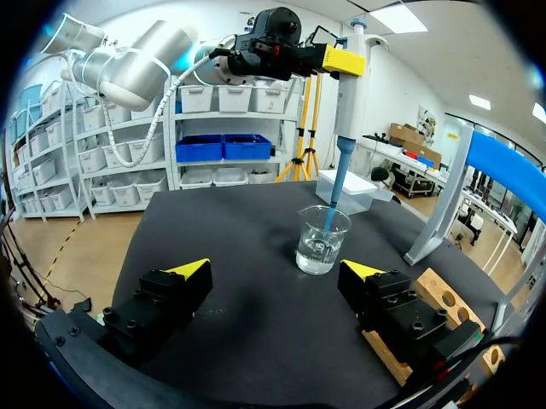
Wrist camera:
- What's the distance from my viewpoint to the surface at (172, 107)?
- I'd say 117.7 centimeters.
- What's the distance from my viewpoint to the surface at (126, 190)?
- I'd say 130.0 centimeters.
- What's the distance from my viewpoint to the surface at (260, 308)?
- I'd say 18.3 centimeters.
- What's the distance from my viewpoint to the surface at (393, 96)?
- I'd say 236.8 centimeters.
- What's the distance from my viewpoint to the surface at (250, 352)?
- I'd say 13.1 centimeters.
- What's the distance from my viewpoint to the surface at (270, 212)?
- I'd say 38.0 centimeters.
